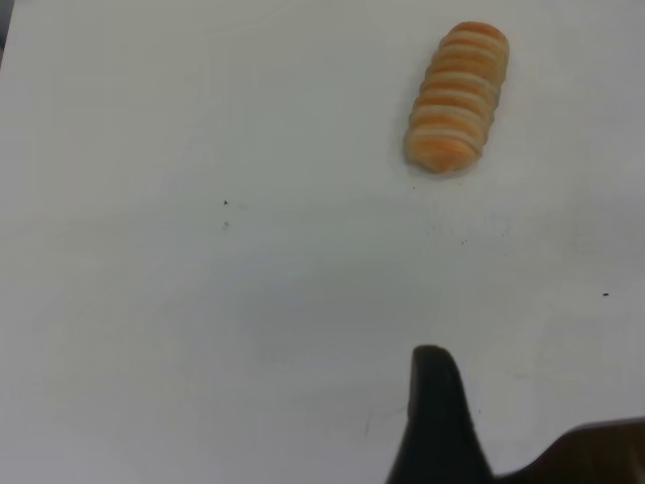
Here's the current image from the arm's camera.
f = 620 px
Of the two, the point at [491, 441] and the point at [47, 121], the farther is the point at [47, 121].
